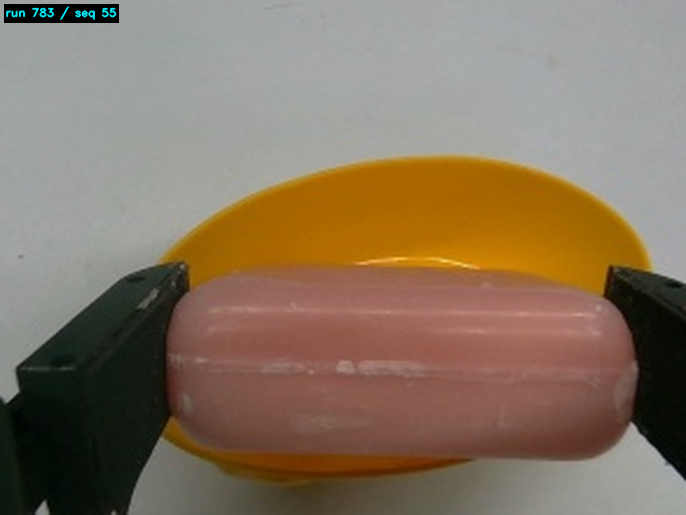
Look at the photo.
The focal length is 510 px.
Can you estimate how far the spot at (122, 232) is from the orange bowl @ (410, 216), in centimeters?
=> 10.8 centimeters
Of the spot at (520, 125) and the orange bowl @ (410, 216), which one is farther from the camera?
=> the spot at (520, 125)
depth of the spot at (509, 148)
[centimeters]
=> 21.1 centimeters
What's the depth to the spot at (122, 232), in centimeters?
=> 18.5 centimeters
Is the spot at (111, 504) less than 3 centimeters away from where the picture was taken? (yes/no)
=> no
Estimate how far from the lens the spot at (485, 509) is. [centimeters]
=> 14.8 centimeters
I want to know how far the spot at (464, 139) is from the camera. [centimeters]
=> 21.2 centimeters
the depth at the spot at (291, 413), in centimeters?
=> 7.7 centimeters
